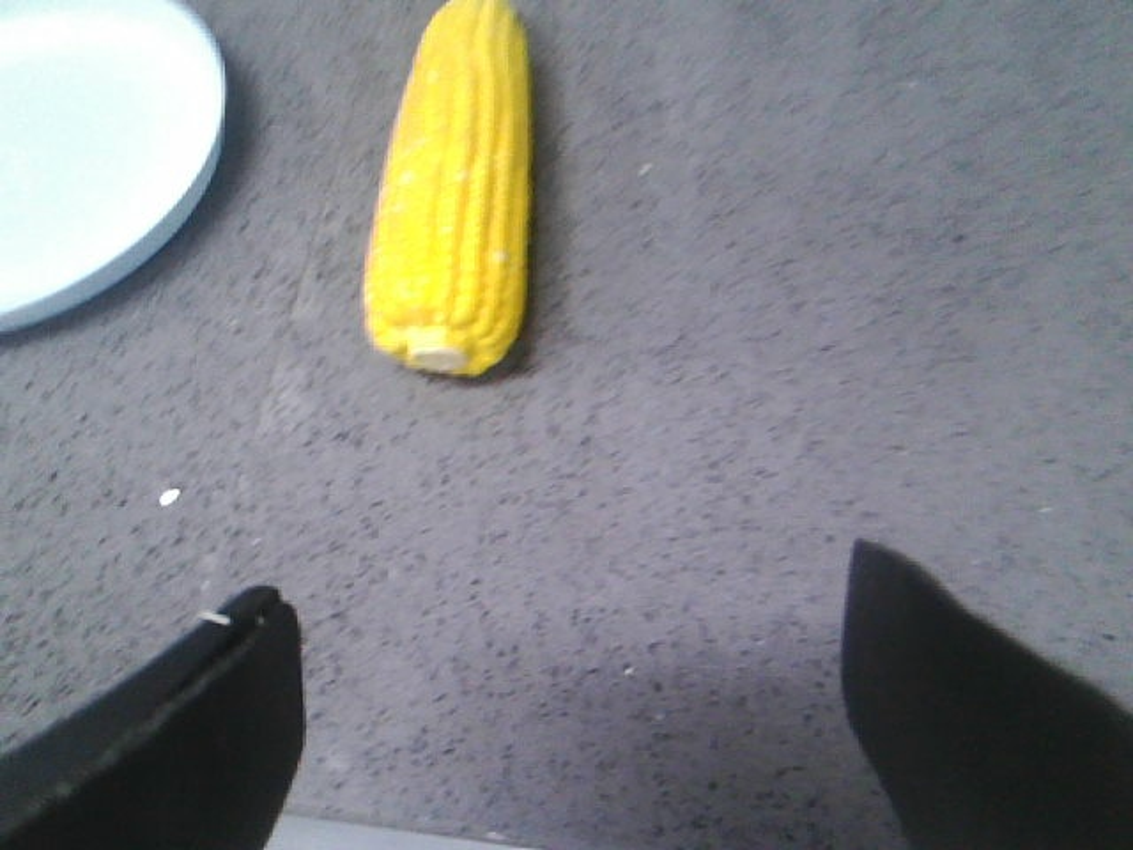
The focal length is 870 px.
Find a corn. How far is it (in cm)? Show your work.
Position in the image: (447, 264)
Opposite edges: (383, 182), (530, 190)
Size in pixels = √((530 − 383)² + (190 − 182)²) = 147 px
Actual size ≈ 4.9 cm
Distance = focal length × actual size ÷ size in pixels = 870 × 4.9 ÷ 147 = 29.0 cm
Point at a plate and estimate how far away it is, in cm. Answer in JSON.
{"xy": [112, 84], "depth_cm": 36.2}
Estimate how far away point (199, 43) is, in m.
0.350
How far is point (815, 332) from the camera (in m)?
0.304
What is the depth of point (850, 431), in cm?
28.6
